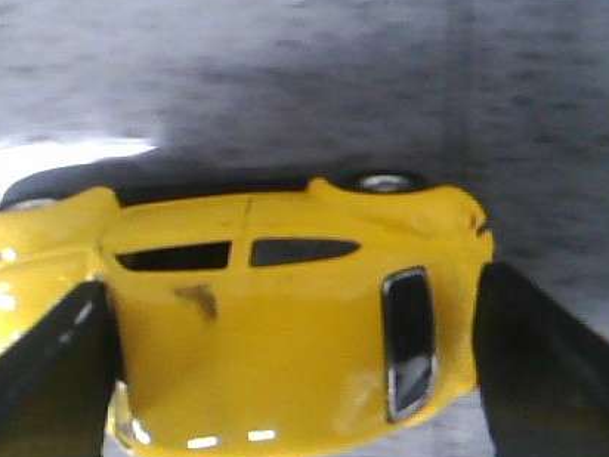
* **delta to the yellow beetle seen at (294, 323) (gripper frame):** Left by 0.1 inches, up by 0.2 inches and back by 0.3 inches
